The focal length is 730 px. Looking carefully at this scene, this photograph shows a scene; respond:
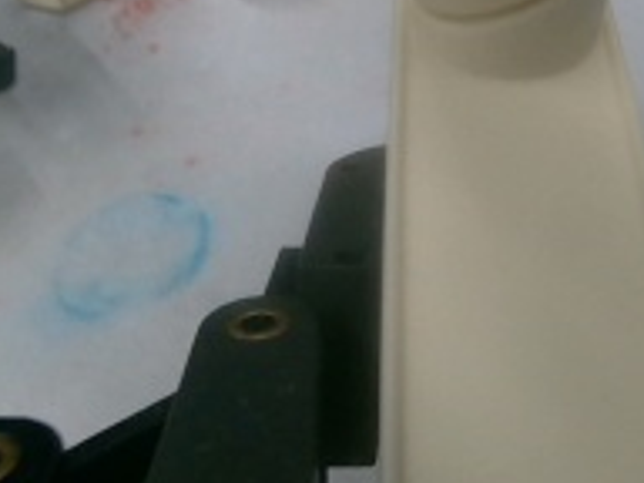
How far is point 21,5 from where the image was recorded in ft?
1.084

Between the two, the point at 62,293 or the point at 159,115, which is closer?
the point at 62,293

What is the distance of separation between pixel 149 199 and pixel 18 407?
0.229ft

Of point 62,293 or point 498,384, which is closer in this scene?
point 498,384

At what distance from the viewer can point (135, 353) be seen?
8.09 inches

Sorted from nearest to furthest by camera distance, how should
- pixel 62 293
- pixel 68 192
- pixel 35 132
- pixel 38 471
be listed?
pixel 38 471 < pixel 62 293 < pixel 68 192 < pixel 35 132

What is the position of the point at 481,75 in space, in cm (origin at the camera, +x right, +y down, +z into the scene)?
(2.2, -2.2, 9.5)

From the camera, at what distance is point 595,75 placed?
92mm

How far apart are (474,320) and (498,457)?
15mm

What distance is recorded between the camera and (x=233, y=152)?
0.789 ft

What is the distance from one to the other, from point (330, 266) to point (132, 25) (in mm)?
244

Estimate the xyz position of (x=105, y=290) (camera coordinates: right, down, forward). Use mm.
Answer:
(-61, 14, 222)

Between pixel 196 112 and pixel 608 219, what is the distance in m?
0.198

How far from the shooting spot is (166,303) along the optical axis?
0.213 m

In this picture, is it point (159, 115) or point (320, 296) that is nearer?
point (320, 296)

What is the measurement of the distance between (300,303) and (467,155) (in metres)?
0.028

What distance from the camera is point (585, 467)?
0.211 ft

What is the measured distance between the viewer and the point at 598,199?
0.268ft

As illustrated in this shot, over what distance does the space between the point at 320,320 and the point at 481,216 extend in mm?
22

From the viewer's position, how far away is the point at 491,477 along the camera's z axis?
0.216 feet

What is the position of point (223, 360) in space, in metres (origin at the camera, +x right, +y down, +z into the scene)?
(-0.009, 0.011, 0.071)

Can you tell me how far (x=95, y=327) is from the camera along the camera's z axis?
21.5 centimetres

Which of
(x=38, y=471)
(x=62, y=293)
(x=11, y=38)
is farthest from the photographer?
(x=11, y=38)
